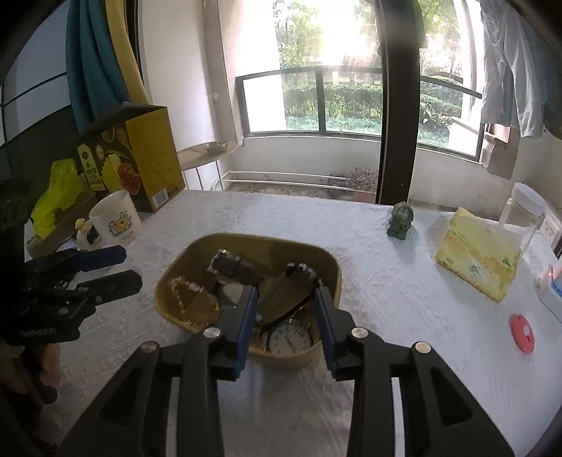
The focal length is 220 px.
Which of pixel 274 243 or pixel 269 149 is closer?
pixel 274 243

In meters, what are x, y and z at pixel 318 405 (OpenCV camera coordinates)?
(0.028, 0.138, 0.134)

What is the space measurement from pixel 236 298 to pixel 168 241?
195 mm

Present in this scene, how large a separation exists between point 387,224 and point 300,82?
178.6 centimetres

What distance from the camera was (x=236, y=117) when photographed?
1.79 metres

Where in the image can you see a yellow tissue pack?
(477, 253)

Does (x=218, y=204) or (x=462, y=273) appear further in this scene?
(x=218, y=204)

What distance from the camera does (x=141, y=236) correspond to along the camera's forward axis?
351 mm

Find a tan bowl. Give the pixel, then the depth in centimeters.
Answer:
[324, 266], 20.1 centimeters

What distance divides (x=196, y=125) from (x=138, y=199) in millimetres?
1502

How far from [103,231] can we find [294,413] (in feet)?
1.34

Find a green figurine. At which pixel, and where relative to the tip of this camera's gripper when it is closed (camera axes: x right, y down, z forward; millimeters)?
[400, 221], offset (162, -57, 140)

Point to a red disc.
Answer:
(521, 332)

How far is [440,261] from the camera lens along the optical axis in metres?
0.22

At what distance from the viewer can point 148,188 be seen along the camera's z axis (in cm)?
38.4

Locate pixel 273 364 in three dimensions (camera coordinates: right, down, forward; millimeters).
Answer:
(-8, 102, 150)

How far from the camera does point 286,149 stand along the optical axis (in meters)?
1.85

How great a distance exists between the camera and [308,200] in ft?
1.28

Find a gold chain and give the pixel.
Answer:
[183, 291]

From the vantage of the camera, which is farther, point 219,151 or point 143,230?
point 219,151

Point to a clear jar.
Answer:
(523, 210)

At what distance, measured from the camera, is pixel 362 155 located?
163.6 centimetres

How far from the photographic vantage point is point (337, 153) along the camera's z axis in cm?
171.0
